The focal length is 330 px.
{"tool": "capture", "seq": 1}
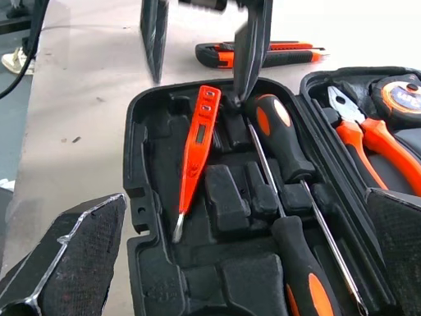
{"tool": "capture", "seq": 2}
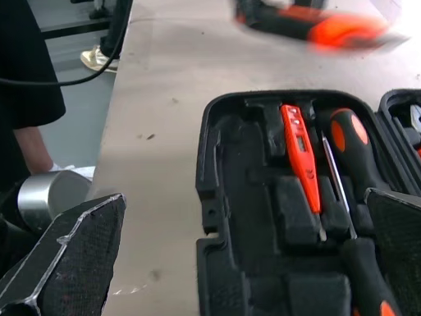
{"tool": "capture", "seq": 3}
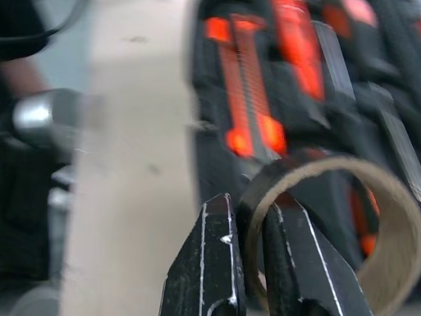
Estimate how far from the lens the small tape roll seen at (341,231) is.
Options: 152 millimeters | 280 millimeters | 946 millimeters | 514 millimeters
152 millimeters
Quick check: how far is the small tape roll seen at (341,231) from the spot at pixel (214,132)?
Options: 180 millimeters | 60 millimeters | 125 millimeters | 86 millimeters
86 millimeters
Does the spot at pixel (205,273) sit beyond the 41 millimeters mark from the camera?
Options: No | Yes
Yes
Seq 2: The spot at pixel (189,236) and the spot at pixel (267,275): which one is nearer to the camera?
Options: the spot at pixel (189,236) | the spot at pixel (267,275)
the spot at pixel (267,275)
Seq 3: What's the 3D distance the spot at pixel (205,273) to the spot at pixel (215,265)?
3 millimeters
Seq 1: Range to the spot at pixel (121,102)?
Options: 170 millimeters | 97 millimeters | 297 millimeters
297 millimeters
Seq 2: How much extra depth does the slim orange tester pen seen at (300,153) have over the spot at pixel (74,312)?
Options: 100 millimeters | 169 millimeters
169 millimeters
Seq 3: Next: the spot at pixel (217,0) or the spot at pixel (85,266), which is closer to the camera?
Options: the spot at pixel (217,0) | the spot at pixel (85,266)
the spot at pixel (85,266)
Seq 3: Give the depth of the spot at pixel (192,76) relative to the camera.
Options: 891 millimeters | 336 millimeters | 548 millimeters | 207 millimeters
207 millimeters
